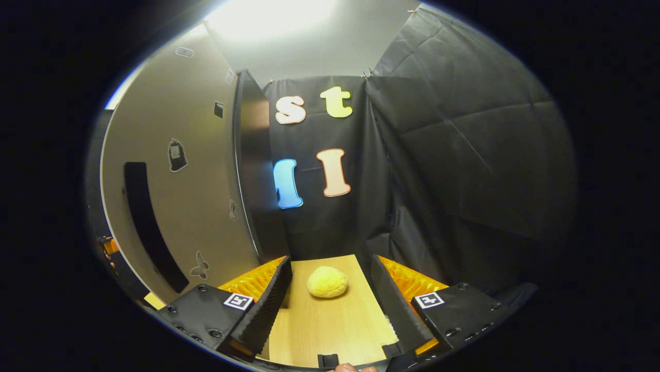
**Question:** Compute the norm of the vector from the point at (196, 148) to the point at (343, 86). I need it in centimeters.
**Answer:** ~92.0 cm

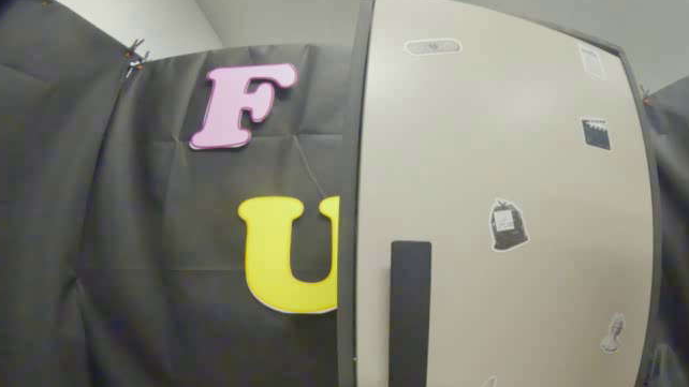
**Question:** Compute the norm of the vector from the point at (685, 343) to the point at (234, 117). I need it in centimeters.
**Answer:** ~137.8 cm

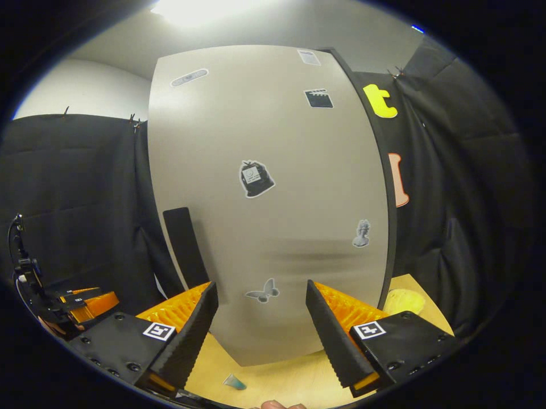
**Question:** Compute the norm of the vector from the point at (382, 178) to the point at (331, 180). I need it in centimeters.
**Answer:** ~8.0 cm

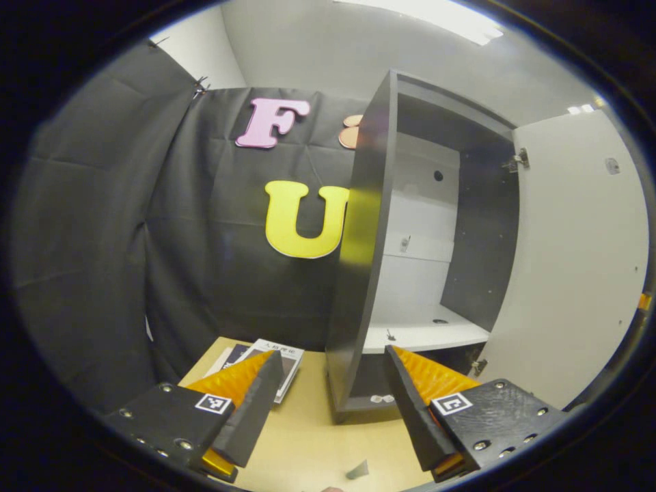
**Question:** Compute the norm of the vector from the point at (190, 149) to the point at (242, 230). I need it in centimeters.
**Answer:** ~50.9 cm

